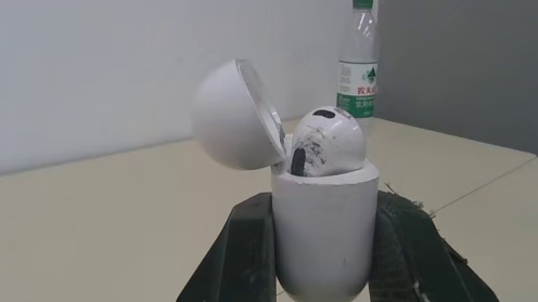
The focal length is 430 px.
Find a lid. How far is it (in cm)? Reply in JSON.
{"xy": [237, 126], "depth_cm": 7.3}
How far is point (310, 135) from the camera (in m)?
0.078
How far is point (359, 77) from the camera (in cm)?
68.6
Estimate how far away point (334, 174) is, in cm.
7.8
